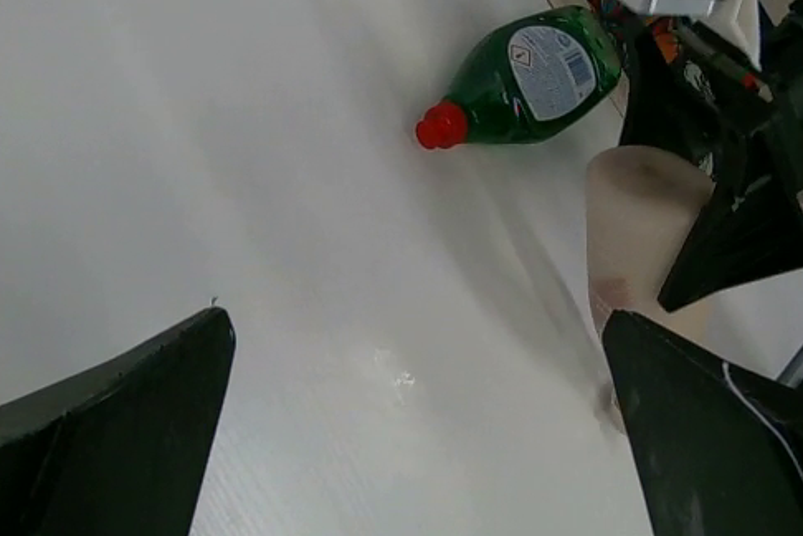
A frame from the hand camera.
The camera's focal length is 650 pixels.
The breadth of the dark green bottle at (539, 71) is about 8.5 cm.
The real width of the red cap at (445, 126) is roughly 3.2 cm.
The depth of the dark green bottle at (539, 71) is 47.8 cm.
